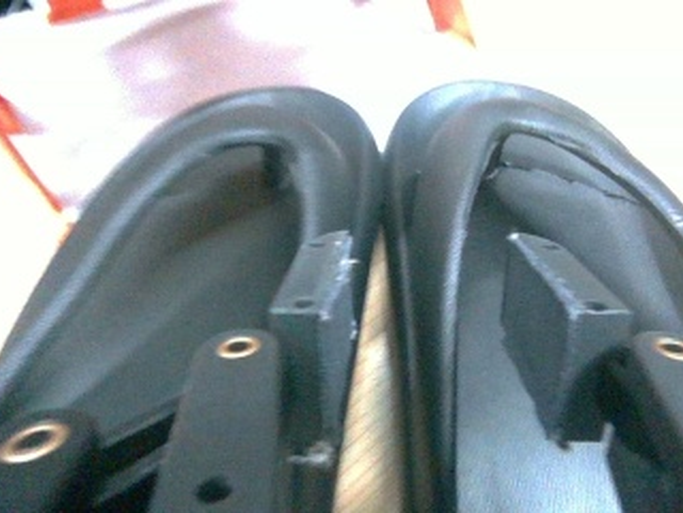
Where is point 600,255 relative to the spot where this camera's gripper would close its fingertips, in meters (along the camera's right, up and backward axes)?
(0.071, 0.008, -0.043)

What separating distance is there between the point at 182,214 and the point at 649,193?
0.576ft

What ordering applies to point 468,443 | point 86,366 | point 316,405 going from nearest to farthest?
point 316,405 < point 468,443 < point 86,366

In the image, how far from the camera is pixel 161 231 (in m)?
0.190

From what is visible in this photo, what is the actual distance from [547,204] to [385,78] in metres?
0.133

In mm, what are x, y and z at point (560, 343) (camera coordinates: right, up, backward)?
(37, -15, -75)

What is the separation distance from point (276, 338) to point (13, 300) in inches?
7.10

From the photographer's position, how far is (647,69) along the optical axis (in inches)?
10.14

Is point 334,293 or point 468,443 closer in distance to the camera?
point 334,293

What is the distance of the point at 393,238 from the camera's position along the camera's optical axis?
0.155 m

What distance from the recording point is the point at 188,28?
0.325 meters

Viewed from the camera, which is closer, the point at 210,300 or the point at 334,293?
the point at 334,293

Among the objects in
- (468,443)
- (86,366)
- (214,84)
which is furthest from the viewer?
(214,84)

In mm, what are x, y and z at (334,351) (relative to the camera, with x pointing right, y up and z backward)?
(-1, -16, -80)

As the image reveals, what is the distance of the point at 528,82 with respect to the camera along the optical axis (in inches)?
10.29

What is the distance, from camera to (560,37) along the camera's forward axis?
28.8 centimetres

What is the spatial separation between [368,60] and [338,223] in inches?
6.40

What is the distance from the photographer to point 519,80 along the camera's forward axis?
0.866 ft

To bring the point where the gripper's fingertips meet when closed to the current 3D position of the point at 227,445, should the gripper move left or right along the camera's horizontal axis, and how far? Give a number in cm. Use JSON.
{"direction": "left", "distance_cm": 3.4}

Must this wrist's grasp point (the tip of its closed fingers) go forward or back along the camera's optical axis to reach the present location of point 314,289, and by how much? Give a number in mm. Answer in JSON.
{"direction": "back", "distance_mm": 29}

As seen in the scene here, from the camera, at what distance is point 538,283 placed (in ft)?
0.280

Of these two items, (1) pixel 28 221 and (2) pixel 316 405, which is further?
(1) pixel 28 221

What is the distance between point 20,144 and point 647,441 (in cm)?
30.2

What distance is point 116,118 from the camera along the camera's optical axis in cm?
26.7

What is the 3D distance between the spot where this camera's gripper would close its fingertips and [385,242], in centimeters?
5.0

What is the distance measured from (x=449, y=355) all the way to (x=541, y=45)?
10.26 inches

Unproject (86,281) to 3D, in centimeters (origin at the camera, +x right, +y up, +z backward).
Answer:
(-8.9, -0.9, -17.1)
